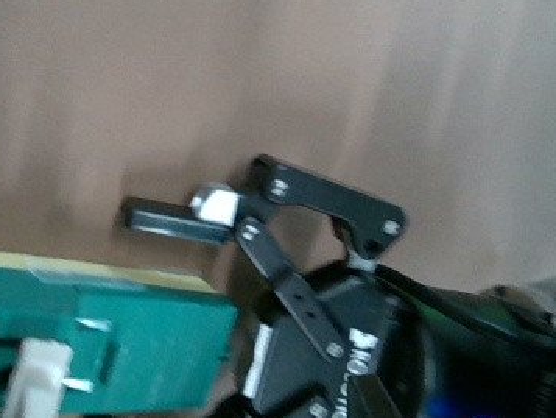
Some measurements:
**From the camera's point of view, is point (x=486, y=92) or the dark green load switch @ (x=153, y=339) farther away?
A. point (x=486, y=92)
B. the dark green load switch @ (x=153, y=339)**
A

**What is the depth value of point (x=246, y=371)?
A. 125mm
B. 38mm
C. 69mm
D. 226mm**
D

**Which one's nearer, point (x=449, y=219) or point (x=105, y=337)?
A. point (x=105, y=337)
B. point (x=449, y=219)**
A

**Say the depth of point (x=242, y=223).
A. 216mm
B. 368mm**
A

